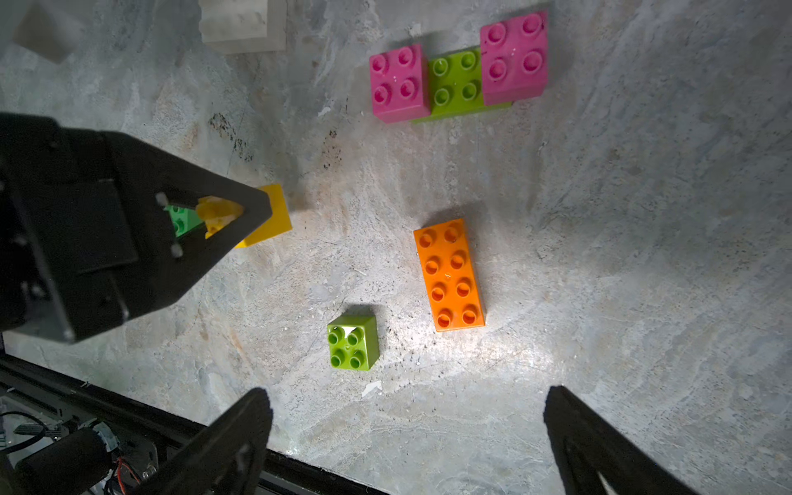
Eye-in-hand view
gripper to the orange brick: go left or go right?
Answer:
right
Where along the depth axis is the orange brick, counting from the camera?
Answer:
7.0 inches
